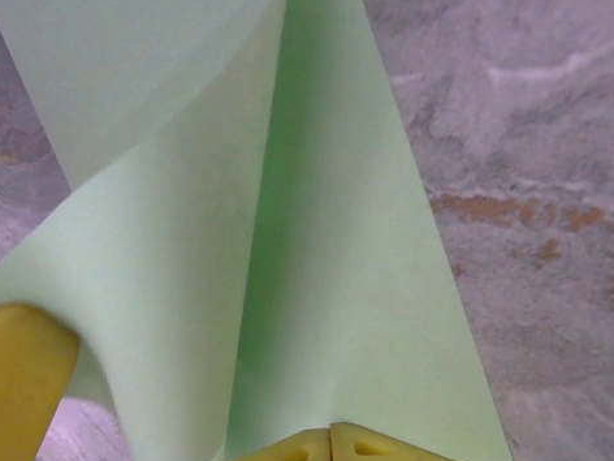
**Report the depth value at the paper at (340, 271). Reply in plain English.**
The z-distance from the camera to the paper at (340, 271) is 3 in.

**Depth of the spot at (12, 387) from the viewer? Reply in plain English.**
The spot at (12, 387) lies at roughly 3 in from the camera.

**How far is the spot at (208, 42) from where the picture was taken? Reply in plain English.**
Looking through the camera, the spot at (208, 42) is about 3 in away.

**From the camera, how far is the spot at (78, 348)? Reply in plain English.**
The distance between the lens and the spot at (78, 348) is 4 in.

